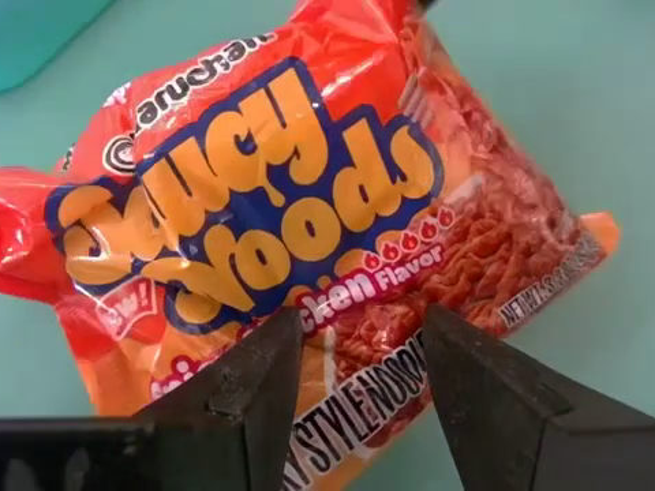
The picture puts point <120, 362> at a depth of 9.5cm.
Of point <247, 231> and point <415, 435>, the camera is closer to point <247, 231>.
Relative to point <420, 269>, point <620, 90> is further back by 6.3cm.
